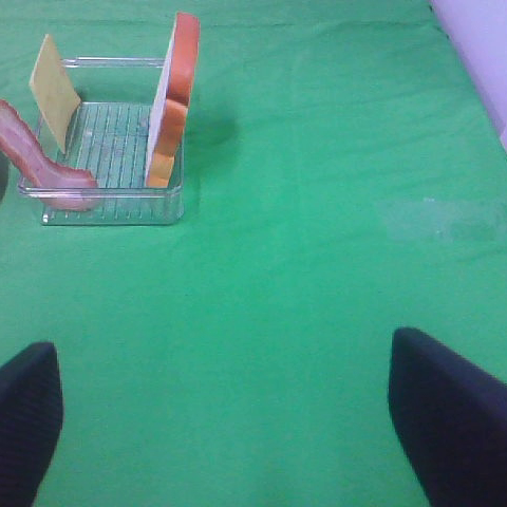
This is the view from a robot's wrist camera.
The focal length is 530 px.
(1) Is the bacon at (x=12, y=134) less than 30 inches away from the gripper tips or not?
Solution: Yes
